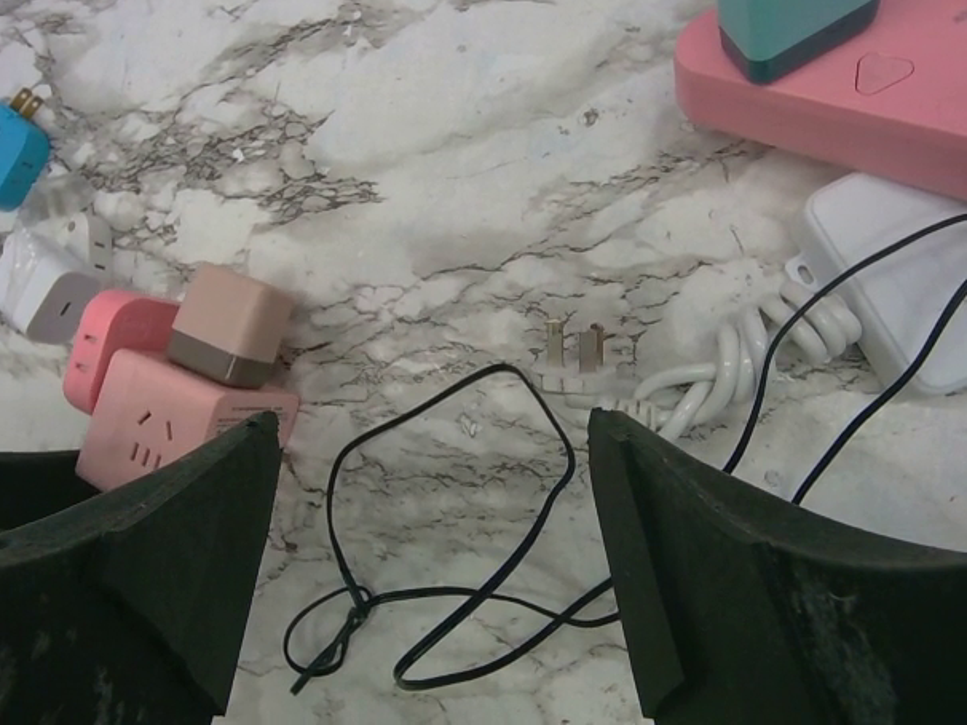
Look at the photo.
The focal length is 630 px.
**For a person facing the camera, which one is on their left, the white charger or the socket?
a. the socket b. the white charger**
a

**Cutting the photo along a vertical line between the socket and the white charger, which half, right or left, would the white charger end up in?
a. left b. right**
a

**Consider two claims. First: the white charger is farther from the lens than the socket. Second: the socket is farther from the lens than the white charger. Which one is wrong, the second claim or the first claim?
a. the second claim b. the first claim**
a

**By the rule that equal-sized things look smaller with distance, which of two equal-sized objects at these positions would seem smallest, the socket or the white charger?
a. the socket b. the white charger**
b

**In a Cartesian frame with y pointing up over the image, would subtracting the y of the socket from the y of the white charger give a positive or negative number?
a. positive b. negative**
b

